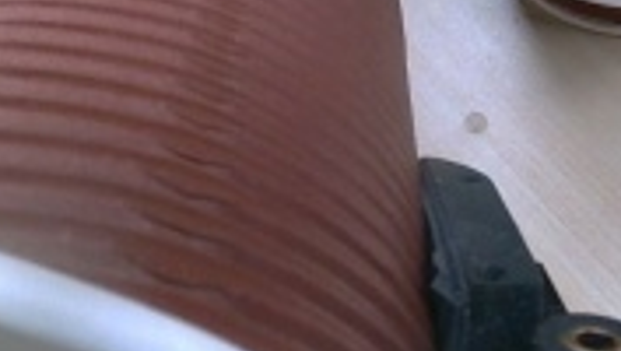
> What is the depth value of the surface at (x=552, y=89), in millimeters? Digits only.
201
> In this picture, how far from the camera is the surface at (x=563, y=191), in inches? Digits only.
7.5
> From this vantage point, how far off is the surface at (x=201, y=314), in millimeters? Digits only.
55
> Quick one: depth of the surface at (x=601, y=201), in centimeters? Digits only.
18.8
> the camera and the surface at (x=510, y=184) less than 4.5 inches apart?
no
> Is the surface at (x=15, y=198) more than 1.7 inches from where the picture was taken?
yes
